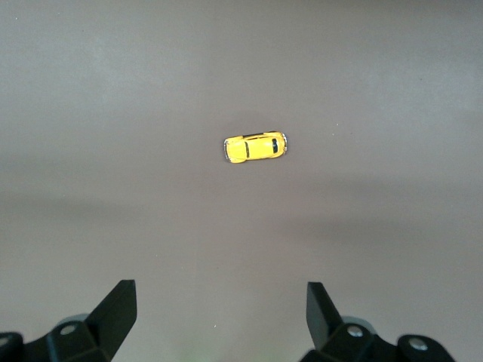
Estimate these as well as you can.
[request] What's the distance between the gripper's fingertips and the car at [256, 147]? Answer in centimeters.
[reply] 37.2 cm
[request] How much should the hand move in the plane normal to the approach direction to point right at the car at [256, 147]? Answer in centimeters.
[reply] right by 3.7 cm, then up by 7.9 cm
